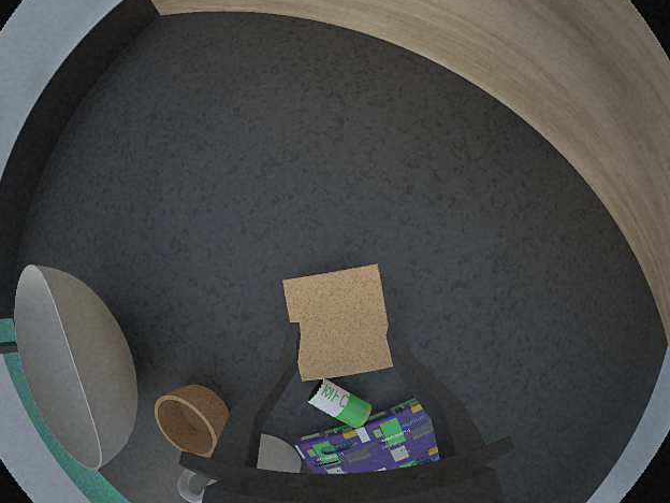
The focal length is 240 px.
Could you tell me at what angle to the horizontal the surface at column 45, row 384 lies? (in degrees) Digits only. 82
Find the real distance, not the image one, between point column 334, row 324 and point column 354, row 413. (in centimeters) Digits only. 9.0
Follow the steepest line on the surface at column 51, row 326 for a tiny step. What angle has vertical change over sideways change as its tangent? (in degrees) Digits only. 64
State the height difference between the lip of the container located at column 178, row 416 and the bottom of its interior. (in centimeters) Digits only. 3.7
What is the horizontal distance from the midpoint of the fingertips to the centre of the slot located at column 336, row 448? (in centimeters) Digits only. 13.8
